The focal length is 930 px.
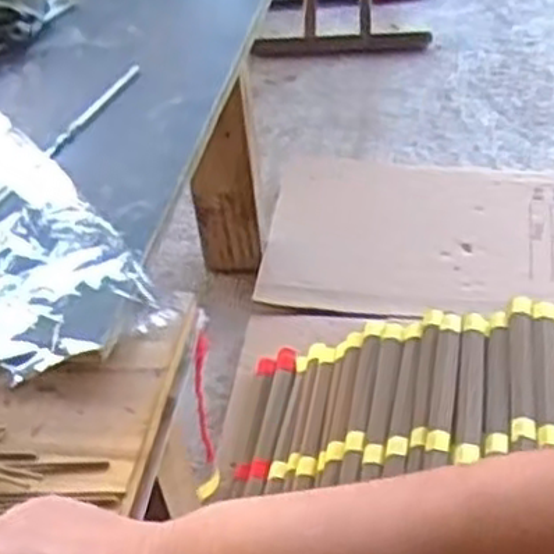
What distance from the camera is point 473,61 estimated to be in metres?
1.553

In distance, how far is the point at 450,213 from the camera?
1240mm

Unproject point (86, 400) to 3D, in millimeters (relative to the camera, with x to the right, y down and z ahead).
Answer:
(-109, 70, 522)

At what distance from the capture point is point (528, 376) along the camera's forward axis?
0.899 m

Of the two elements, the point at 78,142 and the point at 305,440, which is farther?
the point at 305,440

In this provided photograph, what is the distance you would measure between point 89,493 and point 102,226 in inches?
7.50

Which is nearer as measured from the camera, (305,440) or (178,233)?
(305,440)

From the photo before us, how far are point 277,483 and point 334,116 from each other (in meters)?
0.720

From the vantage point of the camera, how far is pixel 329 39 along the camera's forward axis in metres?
1.644

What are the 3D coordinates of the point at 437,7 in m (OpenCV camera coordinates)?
(0.289, -0.485, 1.731)

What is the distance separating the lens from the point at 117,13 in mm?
851

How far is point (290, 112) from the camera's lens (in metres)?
1.519

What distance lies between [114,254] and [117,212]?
0.148 ft

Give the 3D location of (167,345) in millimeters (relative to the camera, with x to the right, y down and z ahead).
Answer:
(-65, 41, 543)

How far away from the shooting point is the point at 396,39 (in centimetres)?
161.2

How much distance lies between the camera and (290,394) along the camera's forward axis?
40.84 inches

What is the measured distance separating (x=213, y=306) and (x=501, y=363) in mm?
384

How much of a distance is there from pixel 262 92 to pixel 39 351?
1126 mm

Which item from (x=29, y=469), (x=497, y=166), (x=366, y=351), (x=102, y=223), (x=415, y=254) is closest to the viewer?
(x=29, y=469)

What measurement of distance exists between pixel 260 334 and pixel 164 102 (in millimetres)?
455

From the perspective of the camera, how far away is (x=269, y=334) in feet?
3.697

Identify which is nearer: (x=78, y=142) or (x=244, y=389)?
(x=78, y=142)

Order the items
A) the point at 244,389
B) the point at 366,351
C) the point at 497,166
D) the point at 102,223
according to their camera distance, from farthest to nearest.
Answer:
the point at 497,166 > the point at 244,389 > the point at 366,351 > the point at 102,223
